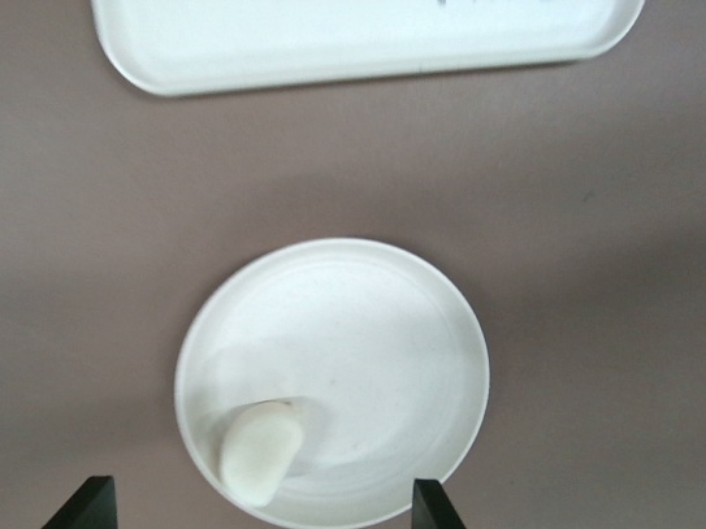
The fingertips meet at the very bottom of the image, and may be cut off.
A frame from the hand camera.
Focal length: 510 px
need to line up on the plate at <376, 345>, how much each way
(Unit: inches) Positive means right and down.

(+2.5, -1.2)

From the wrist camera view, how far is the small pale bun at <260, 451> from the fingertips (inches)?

5.6

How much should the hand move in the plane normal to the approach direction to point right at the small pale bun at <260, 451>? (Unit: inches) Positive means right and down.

(-0.4, +1.2)

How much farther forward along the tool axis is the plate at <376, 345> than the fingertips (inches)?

6.7

